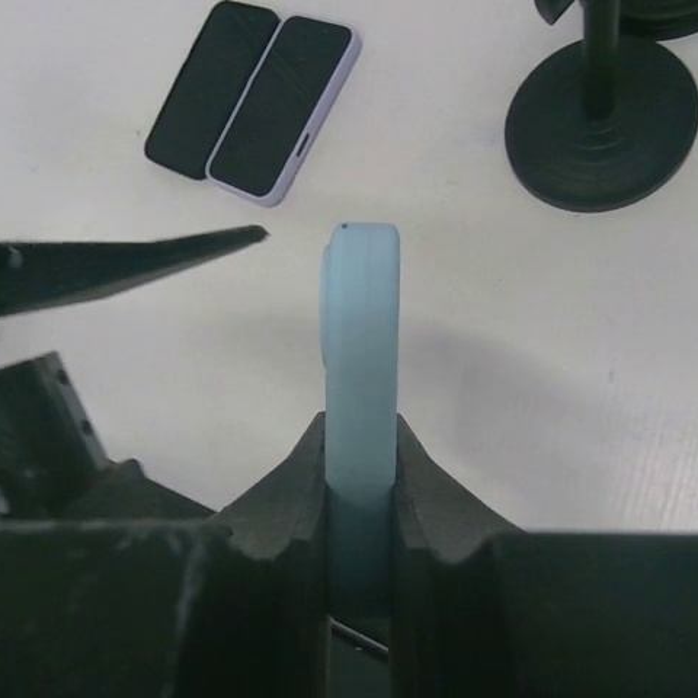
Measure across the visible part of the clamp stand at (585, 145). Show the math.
True size ≈ 11.1 cm
Opposite edges: (546, 201), (658, 45)
Apparent size = √((658 − 546)² + (201 − 45)²) = 192 px
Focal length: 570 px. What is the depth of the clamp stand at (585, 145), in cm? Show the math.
Depth = focal length × true size ÷ apparent size = 570 × 11.1 ÷ 192 = 33.0 cm
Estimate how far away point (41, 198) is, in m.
0.536
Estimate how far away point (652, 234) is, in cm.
33.2
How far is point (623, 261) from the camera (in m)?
0.335
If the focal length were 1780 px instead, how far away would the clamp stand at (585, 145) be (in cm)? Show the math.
Depth = focal length × true size ÷ apparent size = 1780 × 11.1 ÷ 192 = 102.9 cm
